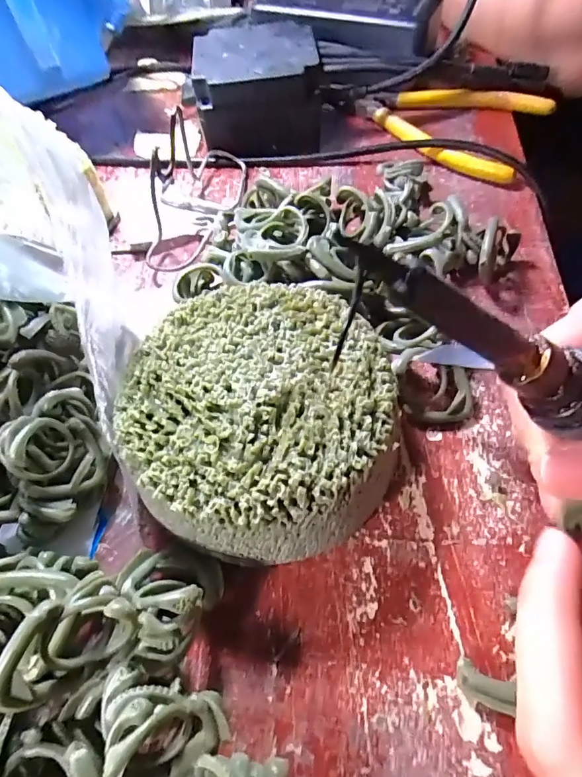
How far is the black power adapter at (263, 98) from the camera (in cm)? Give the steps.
Edges: (256, 23), (256, 158)
Actual size ≈ 9.1 cm
Size in the image = 158 - 23 = 135 px
Focal length ≈ 450 px
Depth = focal length · actual size / size in the image = 450 · 9.1 / 135 = 30.3 cm
